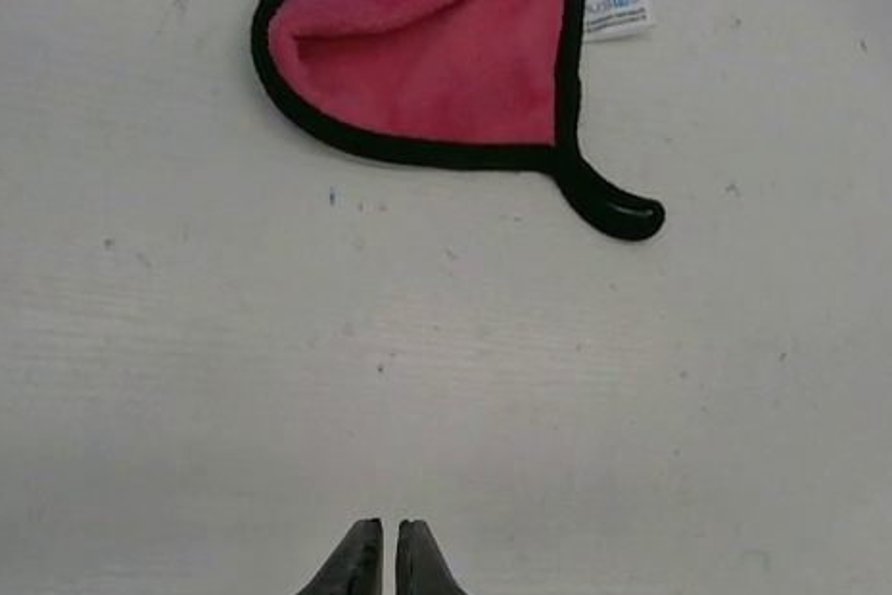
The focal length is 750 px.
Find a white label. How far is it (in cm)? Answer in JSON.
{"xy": [618, 10], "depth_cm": 28.6}
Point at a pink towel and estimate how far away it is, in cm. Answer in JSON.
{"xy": [422, 45], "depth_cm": 26.8}
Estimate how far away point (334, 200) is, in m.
0.268
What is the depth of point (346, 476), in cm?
26.7
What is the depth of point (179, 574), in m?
0.255
